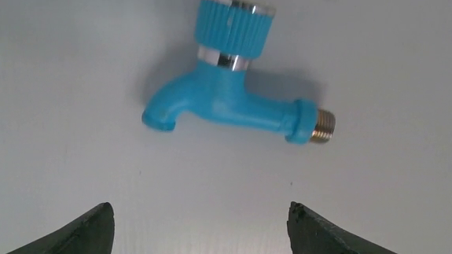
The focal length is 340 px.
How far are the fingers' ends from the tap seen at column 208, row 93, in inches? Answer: 2.6 in
